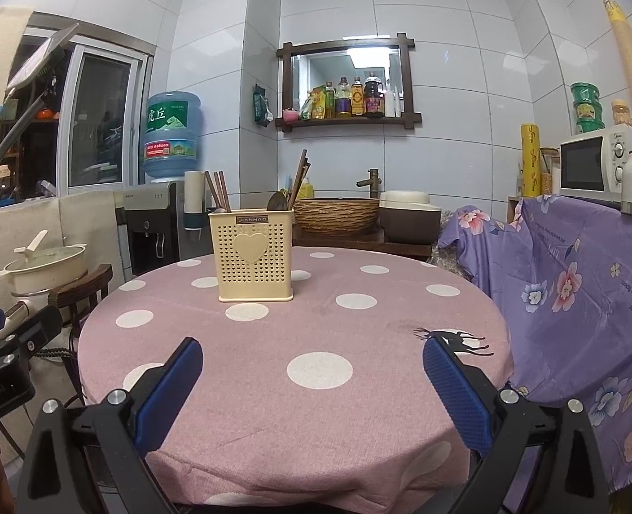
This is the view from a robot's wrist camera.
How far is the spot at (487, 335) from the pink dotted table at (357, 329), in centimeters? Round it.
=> Somewhere around 20 cm.
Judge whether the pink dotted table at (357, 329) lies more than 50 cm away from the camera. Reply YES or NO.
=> NO.
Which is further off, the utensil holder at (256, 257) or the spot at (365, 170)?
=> The spot at (365, 170) is the more distant one.
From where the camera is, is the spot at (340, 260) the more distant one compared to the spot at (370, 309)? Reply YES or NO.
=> YES.
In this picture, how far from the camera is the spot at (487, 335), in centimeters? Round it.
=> Around 33 cm.
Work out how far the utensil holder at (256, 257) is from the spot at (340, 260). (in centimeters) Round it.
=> 34 cm
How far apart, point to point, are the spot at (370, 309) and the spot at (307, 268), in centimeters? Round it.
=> roughly 26 cm
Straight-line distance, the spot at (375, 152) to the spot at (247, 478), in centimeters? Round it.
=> I'd say 144 cm.
